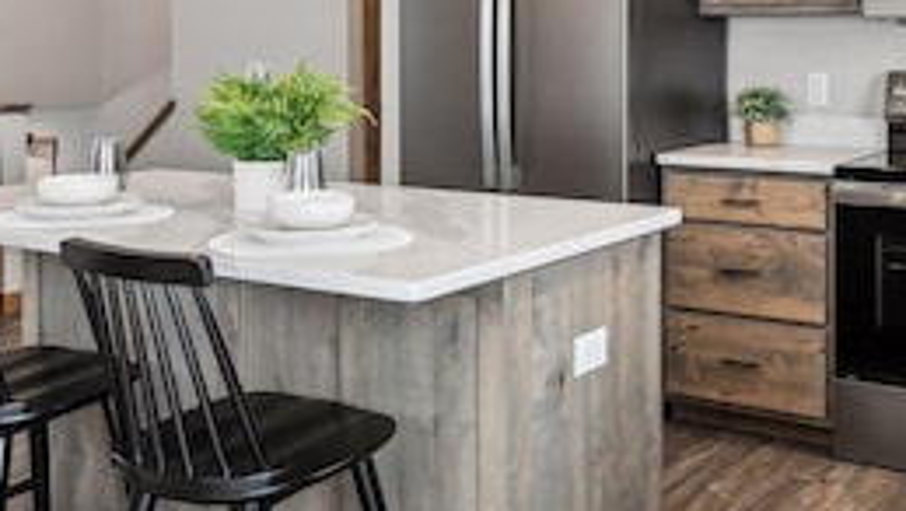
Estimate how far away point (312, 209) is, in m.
2.357
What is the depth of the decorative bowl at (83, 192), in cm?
267.8
